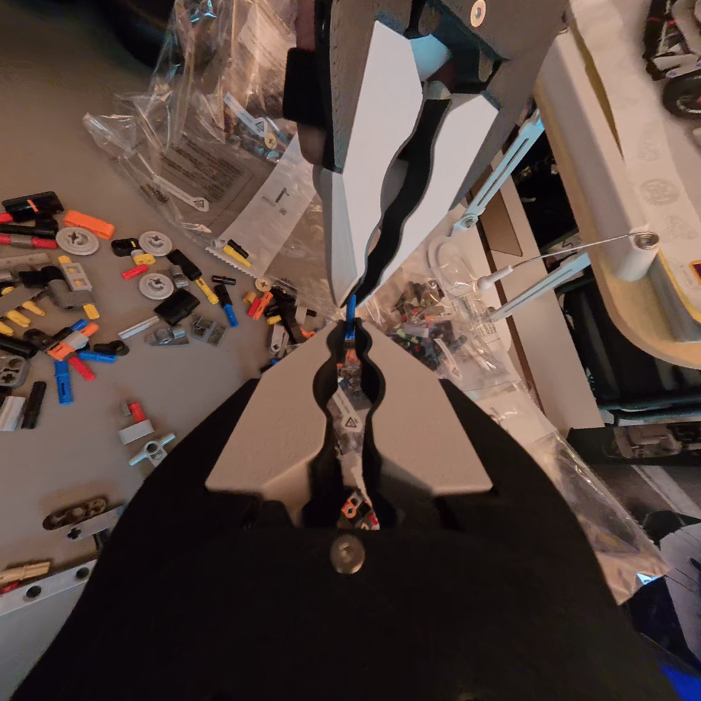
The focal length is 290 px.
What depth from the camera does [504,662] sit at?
0.039 meters

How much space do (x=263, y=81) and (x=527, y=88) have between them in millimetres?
223

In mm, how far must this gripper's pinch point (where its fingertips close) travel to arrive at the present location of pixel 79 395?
155

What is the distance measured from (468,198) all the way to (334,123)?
17.09 inches

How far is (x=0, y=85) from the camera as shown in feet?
0.600

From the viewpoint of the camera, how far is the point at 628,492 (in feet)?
1.018

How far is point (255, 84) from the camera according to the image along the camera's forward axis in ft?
0.796

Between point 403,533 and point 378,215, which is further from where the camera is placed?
point 378,215

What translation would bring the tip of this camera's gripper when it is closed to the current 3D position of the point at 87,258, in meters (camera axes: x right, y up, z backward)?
(-0.163, 0.042, -0.029)

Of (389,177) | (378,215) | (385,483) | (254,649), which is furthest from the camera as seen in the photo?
(389,177)

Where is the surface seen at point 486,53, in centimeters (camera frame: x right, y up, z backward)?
(4.9, 10.6, -10.5)

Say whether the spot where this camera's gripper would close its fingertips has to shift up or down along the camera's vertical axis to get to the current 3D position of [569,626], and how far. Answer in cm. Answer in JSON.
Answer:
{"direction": "down", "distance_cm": 5.4}

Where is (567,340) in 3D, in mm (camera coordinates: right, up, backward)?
(356, 17, -483)

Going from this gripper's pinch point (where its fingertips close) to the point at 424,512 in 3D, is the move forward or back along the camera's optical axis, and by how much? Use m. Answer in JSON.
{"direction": "back", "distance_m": 0.094}

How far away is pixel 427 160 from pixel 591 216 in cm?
15.9

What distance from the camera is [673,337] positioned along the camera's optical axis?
0.175 metres

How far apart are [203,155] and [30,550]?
27.1cm

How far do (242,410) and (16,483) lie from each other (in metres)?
0.150

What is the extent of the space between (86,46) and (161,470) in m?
0.329

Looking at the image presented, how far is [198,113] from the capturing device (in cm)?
23.5

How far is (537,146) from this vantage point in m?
1.849

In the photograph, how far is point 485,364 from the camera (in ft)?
0.872

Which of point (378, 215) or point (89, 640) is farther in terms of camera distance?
point (378, 215)

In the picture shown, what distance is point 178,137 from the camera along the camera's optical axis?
228 mm

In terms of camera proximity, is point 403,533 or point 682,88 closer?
point 403,533

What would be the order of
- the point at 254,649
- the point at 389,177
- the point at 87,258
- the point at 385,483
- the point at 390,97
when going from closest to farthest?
the point at 254,649 < the point at 385,483 < the point at 390,97 < the point at 389,177 < the point at 87,258

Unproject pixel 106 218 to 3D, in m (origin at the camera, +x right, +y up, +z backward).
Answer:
(-0.160, 0.087, -0.192)
